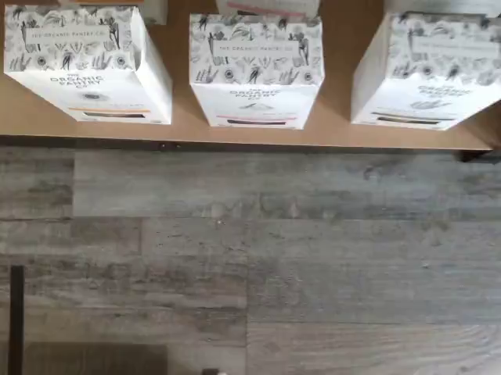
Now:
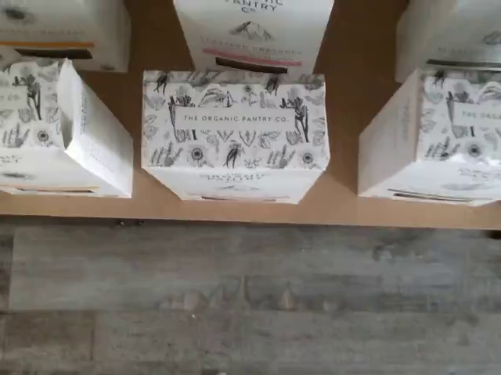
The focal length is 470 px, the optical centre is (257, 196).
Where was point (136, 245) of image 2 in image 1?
[173, 167]
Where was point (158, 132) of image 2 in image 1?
[201, 58]
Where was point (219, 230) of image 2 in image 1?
[239, 156]
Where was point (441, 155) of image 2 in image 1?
[403, 74]
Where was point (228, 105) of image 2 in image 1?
[251, 39]
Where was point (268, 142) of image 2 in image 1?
[279, 65]
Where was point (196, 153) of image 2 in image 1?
[228, 73]
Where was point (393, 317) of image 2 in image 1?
[379, 224]
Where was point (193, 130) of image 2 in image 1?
[226, 57]
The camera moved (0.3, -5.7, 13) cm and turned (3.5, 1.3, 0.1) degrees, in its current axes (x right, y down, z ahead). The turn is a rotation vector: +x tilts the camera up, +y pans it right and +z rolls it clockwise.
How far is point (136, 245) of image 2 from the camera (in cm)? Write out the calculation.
In image 1: (173, 167)
Lens distortion: small
With the camera's turn undone = (173, 167) rotated by (-3.5, -1.3, -0.1) degrees = (162, 196)
Parallax in y = 196 − 245 = -49 px
Pixels from centre = 196 − 196 = 0 px
Depth = (focal length × move down − pixels from centre × move ahead) / parallax = (470 × (-5.7) − 0 × 13) / (-49) = (-2679 − 0) / (-49) = -2679 / (-49) = 54.7 cm
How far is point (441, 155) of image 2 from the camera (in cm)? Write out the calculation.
In image 1: (403, 74)
Lens distortion: small
With the camera's turn undone = (403, 74) rotated by (-3.5, -1.3, -0.1) degrees = (389, 105)
Parallax in x = 389 − 441 = -52 px
Pixels from centre = 389 − 257 = 132 px
Depth = (focal length × move right − pixels from centre × move ahead) / parallax = (470 × 0.3 − 132 × 13) / (-52) = (141 − 1716) / (-52) = -1575 / (-52) = 30.3 cm
